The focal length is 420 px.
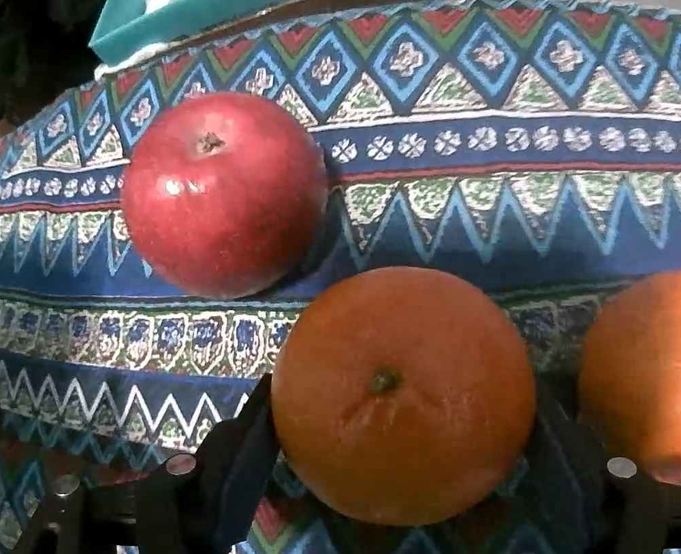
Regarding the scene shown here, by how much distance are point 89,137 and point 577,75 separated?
25.9 centimetres

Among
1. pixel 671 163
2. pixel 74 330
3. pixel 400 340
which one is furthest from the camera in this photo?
pixel 74 330

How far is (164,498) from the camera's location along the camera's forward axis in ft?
0.23

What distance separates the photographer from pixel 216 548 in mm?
65

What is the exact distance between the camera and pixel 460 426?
8.1 cm

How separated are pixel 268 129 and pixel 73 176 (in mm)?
157

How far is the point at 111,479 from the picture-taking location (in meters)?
0.15

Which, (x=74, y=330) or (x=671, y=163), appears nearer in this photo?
(x=671, y=163)

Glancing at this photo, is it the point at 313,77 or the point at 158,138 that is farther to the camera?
the point at 313,77

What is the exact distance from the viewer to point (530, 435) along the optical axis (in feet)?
0.30

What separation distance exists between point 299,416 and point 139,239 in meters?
0.08

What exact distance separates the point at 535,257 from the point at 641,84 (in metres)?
0.10

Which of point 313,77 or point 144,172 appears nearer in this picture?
point 144,172

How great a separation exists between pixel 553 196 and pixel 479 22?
8.9 cm

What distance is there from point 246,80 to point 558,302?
0.560 ft

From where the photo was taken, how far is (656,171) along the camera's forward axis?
0.14m

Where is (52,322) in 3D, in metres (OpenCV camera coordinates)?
(-0.145, 0.022, 0.174)

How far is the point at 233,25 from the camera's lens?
0.33 meters

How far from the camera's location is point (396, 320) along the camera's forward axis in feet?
0.30

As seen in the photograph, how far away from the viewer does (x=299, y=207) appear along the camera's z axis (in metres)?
0.13

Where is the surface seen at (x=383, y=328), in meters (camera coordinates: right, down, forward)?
(0.009, 0.011, 0.090)

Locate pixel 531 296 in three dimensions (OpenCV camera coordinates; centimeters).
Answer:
(6.8, 0.7, 14.0)

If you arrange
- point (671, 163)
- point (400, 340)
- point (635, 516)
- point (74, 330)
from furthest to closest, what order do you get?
point (74, 330), point (671, 163), point (400, 340), point (635, 516)
